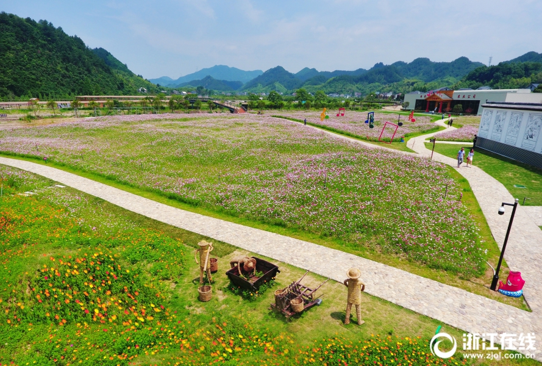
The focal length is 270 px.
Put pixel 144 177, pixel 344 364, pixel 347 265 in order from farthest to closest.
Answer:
1. pixel 144 177
2. pixel 347 265
3. pixel 344 364

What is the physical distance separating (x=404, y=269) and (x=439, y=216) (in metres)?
6.21

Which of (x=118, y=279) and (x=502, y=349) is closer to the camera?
(x=502, y=349)

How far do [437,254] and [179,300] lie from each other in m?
12.2

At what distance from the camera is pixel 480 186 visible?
23.3 meters

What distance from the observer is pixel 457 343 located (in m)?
8.82

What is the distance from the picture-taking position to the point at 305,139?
39.4m

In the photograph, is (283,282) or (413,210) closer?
(283,282)

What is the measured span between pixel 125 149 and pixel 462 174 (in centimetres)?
3852

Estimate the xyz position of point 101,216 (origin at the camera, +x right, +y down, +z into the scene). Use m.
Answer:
(-10.68, 2.09, 17.27)

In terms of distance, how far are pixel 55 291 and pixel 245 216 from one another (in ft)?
34.8

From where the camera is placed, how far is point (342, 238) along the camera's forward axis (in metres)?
15.4

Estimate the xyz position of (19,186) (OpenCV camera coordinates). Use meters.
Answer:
(-19.68, 0.31, 21.45)

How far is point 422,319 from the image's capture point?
9.73m

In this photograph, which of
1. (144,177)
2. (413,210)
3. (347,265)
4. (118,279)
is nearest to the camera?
(118,279)

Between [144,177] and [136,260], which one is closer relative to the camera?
[136,260]

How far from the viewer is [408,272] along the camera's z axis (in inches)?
491

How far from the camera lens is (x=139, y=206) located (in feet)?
63.9

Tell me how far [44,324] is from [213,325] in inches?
204

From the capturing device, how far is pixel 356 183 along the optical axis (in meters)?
21.8

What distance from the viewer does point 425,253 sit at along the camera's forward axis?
13.7 metres

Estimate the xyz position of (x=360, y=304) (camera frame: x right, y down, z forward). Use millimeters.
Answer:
(3139, 4261, 9594)

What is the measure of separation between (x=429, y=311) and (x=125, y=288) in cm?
1128
